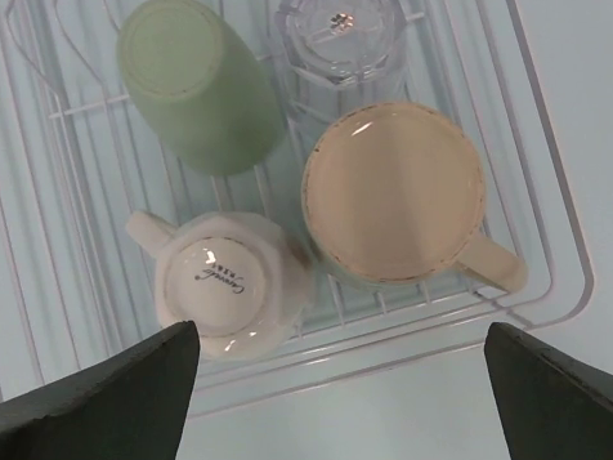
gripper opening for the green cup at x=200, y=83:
0.064 m
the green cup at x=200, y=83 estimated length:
0.115 m
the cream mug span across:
0.076 m
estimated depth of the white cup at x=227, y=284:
0.225 m
